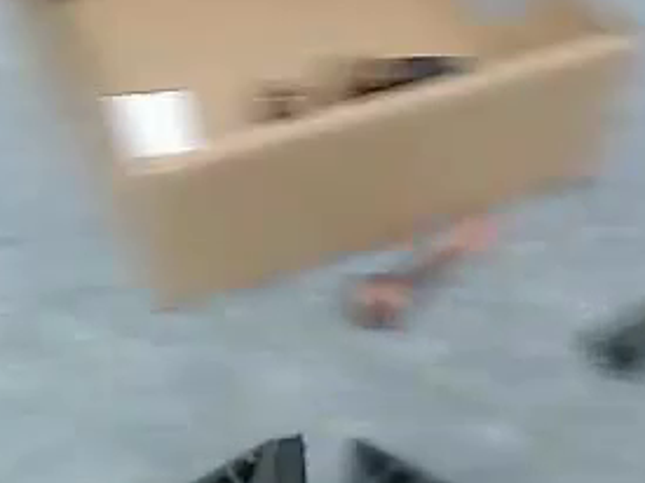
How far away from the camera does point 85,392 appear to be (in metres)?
0.342

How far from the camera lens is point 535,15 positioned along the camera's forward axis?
0.432 m

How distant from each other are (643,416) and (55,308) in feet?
0.663

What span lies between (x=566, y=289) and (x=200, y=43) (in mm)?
191

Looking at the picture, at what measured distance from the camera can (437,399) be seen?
0.348m

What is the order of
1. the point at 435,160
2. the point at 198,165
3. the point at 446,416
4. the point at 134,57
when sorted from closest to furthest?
the point at 198,165, the point at 446,416, the point at 435,160, the point at 134,57

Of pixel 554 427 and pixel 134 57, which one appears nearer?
pixel 554 427

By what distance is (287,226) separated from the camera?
14.16 inches

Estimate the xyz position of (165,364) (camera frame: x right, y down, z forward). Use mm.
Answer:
(-52, 41, 351)

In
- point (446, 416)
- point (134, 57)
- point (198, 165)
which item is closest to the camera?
point (198, 165)

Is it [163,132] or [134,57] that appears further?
[134,57]

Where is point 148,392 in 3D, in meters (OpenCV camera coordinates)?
(-0.056, 0.049, 0.343)

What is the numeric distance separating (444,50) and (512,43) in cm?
3.3

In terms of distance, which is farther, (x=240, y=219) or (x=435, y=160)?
(x=435, y=160)

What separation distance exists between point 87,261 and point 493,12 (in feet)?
0.672

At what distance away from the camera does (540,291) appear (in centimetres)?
38.2

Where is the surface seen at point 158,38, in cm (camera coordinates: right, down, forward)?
(-7.0, -8.7, 46.2)

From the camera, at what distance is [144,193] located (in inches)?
12.73

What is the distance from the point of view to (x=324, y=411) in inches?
13.47

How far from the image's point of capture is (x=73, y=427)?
333 mm

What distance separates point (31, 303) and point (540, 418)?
176 mm

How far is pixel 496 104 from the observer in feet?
1.189

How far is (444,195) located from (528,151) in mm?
37
